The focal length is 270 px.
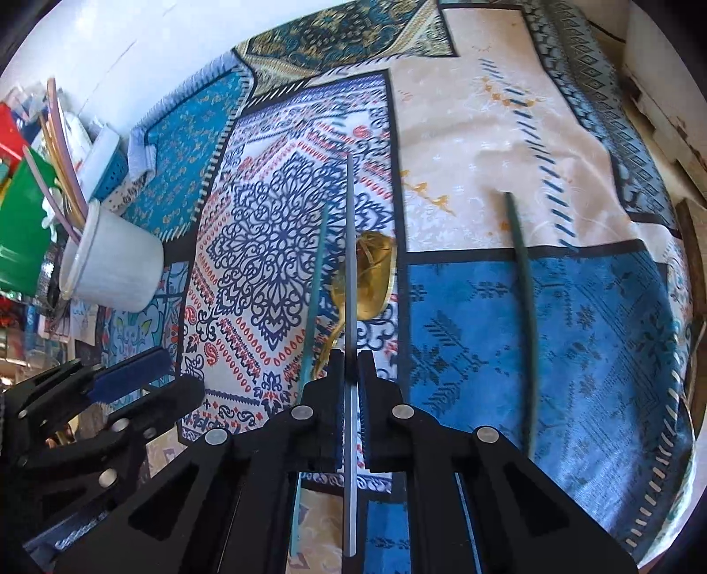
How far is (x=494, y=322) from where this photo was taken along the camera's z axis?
12.6 centimetres

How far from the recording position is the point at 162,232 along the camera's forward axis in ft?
0.784

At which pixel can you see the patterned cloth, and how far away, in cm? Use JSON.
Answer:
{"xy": [575, 331], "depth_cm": 10.8}

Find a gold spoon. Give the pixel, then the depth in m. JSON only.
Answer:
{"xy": [369, 276], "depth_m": 0.145}

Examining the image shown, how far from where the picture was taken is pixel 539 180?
131mm

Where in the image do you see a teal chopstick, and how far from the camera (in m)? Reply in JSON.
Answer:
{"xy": [316, 283], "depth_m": 0.163}

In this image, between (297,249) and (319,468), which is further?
(297,249)

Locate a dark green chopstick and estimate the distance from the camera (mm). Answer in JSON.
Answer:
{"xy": [524, 300], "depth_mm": 122}

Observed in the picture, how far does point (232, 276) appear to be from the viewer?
0.613ft

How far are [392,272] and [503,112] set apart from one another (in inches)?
6.21

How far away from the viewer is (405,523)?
11.1cm

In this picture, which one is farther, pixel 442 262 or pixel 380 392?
pixel 442 262

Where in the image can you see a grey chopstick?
(350, 247)

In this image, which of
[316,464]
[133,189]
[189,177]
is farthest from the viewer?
[133,189]

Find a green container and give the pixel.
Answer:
(20, 234)

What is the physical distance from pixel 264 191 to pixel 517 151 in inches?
7.50

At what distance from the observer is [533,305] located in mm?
118

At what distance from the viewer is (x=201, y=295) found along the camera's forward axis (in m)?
0.194

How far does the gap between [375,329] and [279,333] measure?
6.0cm

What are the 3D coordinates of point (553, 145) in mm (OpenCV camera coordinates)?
(147, -103, 130)

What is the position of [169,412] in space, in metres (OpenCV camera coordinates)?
(-0.079, 0.054, 0.094)

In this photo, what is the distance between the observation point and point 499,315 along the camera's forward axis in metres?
0.126

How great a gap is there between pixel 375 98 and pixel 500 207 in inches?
5.64
